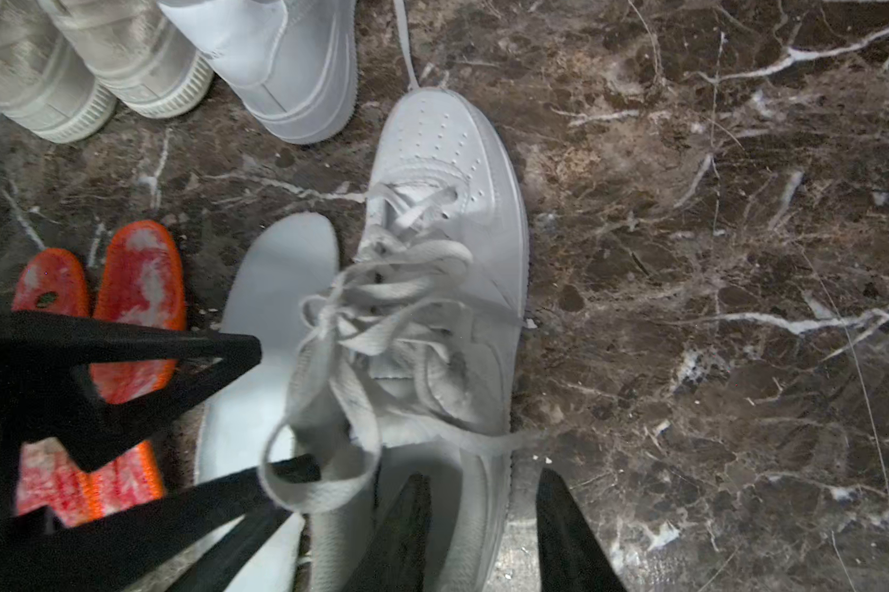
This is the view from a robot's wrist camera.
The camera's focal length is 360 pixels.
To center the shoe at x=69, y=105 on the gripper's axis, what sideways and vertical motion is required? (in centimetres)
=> Move 34.9 centimetres left and 8.1 centimetres up.
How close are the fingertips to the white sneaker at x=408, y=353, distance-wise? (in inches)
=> 2.3 inches.
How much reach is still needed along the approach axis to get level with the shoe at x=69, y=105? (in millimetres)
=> 267 millimetres in the pointing direction.
